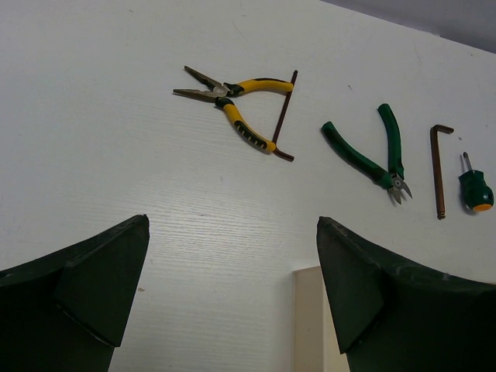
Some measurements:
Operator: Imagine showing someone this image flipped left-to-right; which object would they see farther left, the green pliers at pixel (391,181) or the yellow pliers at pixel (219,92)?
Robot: the green pliers
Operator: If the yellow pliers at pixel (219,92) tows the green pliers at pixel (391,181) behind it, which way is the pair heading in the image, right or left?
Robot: left
